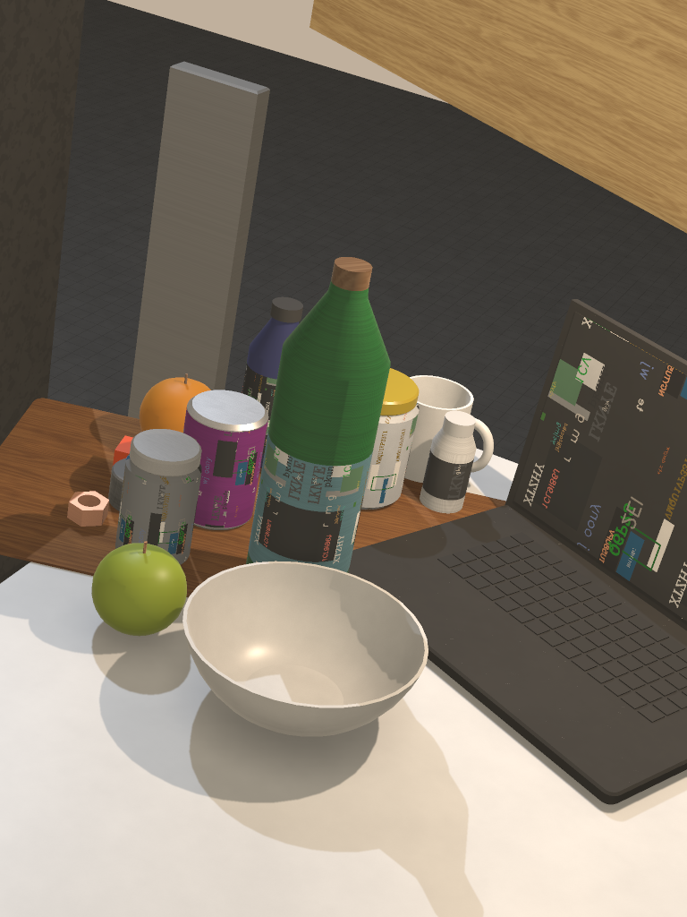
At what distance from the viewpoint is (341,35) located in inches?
258.93

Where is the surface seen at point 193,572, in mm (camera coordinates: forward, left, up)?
(1421, 131, -99)

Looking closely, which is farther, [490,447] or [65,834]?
[490,447]

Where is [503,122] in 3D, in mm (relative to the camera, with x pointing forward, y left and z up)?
(5879, -576, 1212)

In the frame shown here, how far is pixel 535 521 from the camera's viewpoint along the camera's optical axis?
157.3cm

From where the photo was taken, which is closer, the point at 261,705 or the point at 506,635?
the point at 261,705

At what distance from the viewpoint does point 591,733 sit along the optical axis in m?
1.294

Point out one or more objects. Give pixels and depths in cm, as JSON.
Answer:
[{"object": "nut", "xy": [88, 509], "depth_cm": 145.0}, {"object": "bottle", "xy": [322, 428], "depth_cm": 129.0}]

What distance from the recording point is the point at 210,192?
2961 millimetres

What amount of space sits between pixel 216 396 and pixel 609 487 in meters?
0.370

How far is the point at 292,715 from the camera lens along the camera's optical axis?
3.889 ft

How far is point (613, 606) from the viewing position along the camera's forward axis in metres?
1.466

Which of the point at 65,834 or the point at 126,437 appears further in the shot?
the point at 126,437

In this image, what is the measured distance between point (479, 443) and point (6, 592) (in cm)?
242.8

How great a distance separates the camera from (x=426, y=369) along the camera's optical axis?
4.003 meters

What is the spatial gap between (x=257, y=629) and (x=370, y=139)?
440.2 cm

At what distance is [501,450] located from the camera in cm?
368.9

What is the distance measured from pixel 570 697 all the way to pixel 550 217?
3977 mm
